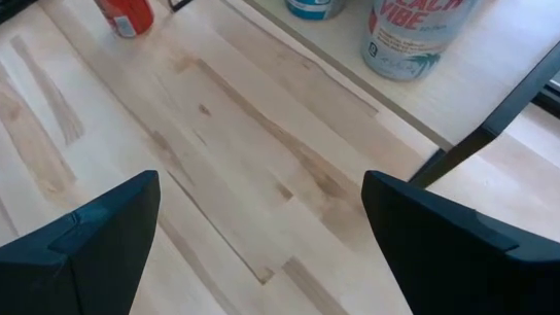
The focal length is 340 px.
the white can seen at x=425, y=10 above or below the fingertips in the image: above
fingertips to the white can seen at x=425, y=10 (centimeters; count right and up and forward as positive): [+9, +5, +10]
